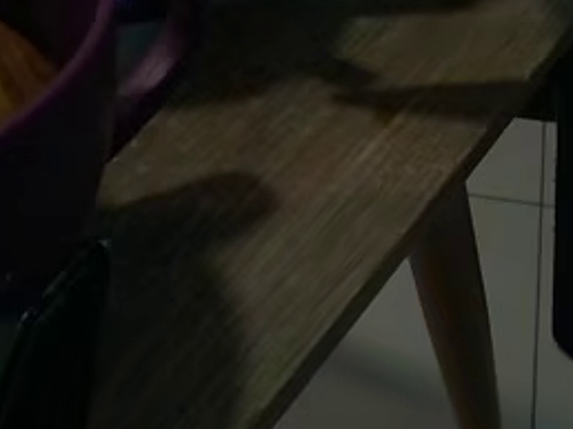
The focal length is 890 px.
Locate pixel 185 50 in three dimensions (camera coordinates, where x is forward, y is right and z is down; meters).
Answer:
(0.185, -0.021, -0.034)

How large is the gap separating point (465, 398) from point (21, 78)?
58.6cm

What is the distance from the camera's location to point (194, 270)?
194 mm

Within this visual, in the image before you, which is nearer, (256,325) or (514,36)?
(256,325)

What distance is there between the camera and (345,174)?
214mm

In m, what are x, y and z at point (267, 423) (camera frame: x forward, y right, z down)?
(0.171, -0.003, 0.039)

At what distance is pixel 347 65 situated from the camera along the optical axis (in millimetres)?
246

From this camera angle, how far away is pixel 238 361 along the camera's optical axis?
0.18 metres

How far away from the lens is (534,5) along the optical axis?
264 millimetres

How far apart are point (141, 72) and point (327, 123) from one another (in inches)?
2.40

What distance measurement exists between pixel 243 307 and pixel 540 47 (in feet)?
0.40

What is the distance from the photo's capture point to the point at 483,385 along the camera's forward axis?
0.68m

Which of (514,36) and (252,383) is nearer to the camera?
(252,383)

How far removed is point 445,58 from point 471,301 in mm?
382

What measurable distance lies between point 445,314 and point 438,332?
0.98 inches

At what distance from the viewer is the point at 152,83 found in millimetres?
182

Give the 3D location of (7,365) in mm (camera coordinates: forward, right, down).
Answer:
(77, -24, 13)

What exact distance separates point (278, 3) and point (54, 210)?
0.14 m

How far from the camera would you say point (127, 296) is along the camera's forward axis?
0.622 ft

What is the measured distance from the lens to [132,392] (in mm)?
173
